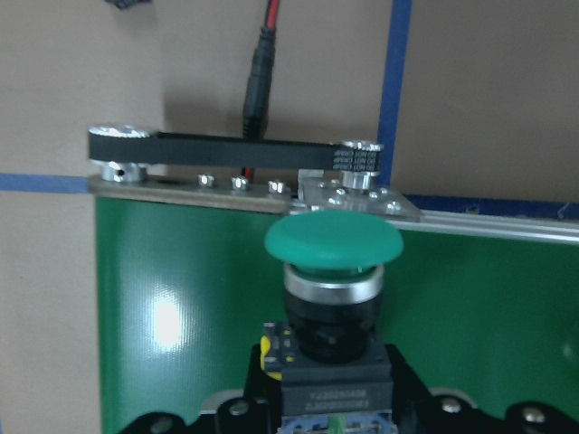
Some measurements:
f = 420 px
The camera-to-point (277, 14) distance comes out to 21.0 cm.
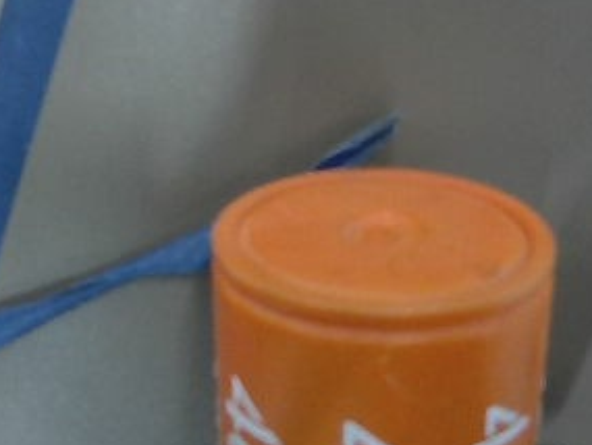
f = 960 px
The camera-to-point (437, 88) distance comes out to 15.5 cm.
